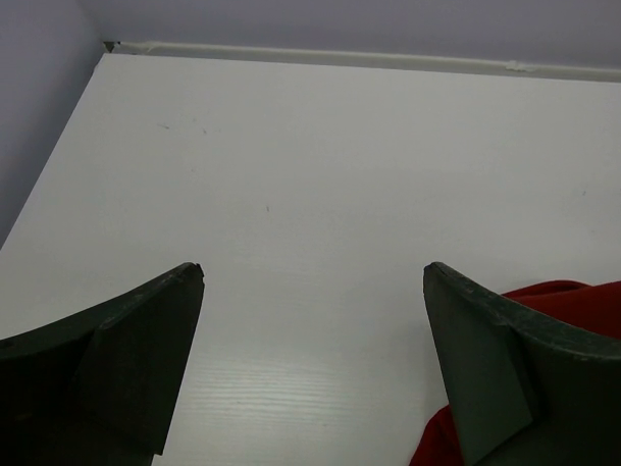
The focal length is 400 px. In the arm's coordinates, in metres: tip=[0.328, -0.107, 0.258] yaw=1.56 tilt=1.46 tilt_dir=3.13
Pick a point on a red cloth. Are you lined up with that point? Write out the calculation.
Red cloth: pixel (615, 310)
Spot straight below the gripper: (318, 391)
Gap right in the image ≈ 0.242 m
Gap up in the image ≈ 0.048 m
Image right, in the arm's axes = (cos(yaw), sin(yaw)) = (cos(1.56), sin(1.56)) = (0.011, 1.000)
Image up, in the arm's axes = (-sin(yaw), cos(yaw)) = (-1.000, 0.011)
Move = gap right × image right + gap up × image up = 0.242 × (0.011, 1.000) + 0.048 × (-1.000, 0.011) = (-0.045, 0.243) m
Target = tip + move = (0.328, -0.107) + (-0.045, 0.243) = (0.283, 0.136) m
Length of the move = √((-0.045)² + 0.243²) = 0.247 m
Lined up (within 0.02 m)? 0.247 ≥ 0.02, so no
